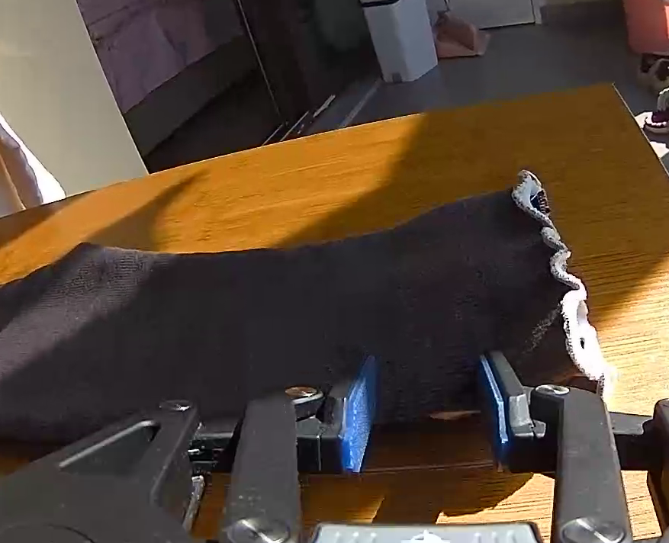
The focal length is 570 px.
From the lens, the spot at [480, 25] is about 227.1cm away.
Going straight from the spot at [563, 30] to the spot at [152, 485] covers 242.8cm.
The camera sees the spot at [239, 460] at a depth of 7.8cm.
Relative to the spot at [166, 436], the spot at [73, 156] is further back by 86.2cm.
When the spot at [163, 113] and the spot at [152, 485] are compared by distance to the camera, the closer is the spot at [152, 485].
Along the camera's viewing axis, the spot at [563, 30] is 205.7cm out.
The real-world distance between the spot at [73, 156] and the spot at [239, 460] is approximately 101.1cm.
